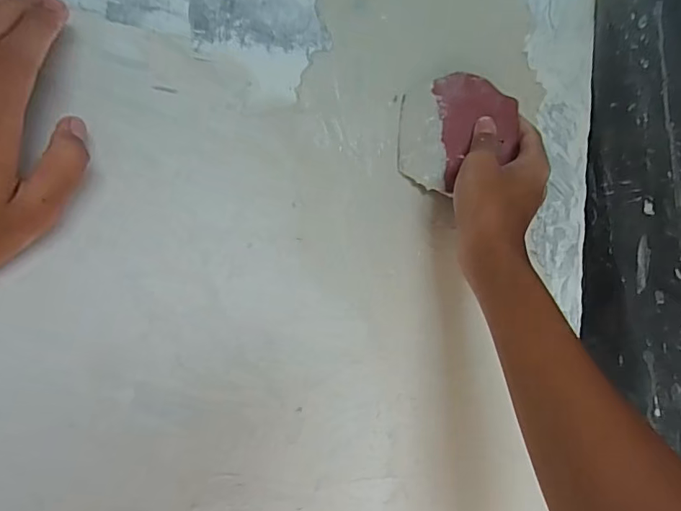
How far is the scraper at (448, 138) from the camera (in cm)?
38.1
